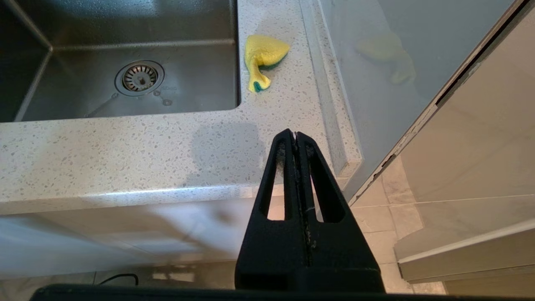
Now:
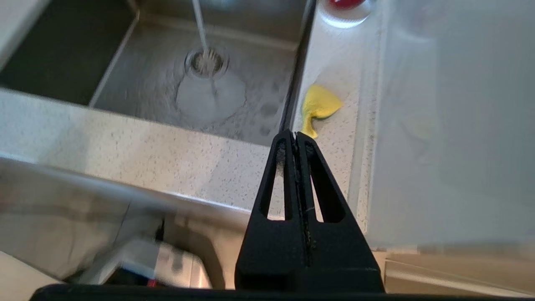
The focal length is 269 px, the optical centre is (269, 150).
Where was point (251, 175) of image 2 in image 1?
[200, 147]
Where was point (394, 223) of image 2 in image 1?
[393, 116]
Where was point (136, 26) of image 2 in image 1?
[52, 60]
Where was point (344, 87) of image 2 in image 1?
[287, 33]
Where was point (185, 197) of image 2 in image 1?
[118, 197]
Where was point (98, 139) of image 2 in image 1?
out of view
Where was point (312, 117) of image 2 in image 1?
[258, 65]
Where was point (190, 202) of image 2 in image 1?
[128, 204]
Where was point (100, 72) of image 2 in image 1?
[10, 112]
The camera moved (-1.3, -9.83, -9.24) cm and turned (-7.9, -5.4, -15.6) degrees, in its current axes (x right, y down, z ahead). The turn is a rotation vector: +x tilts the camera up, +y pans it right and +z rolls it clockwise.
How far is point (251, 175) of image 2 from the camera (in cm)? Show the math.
Same point in image 1: (200, 147)
Lens distortion: small
With the camera's turn undone = (200, 147) rotated by (7.9, 5.4, 15.6) degrees = (234, 95)
Shift in y = 95 − 175 = -80 px
Pixels from centre = 95 − 150 = -55 px
Depth = (focal length × move down − pixels from centre × move ahead) ÷ shift = (269 × (-9.83) − (-55) × (-9.24)) ÷ (-80) = (-2644.27 − 508.2) ÷ (-80) = -3152.47 ÷ (-80) = 39.4 cm
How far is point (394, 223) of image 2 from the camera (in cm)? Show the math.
Same point in image 1: (393, 116)
Lens distortion: small
With the camera's turn undone = (393, 116) rotated by (7.9, 5.4, 15.6) degrees = (438, 116)
Shift in y = 116 − 223 = -107 px
Pixels from centre = 116 − 150 = -34 px
Depth = (focal length × move down − pixels from centre × move ahead) ÷ shift = (269 × (-9.83) − (-34) × (-9.24)) ÷ (-107) = (-2644.27 − 314.16) ÷ (-107) = -2958.43 ÷ (-107) = 27.6 cm
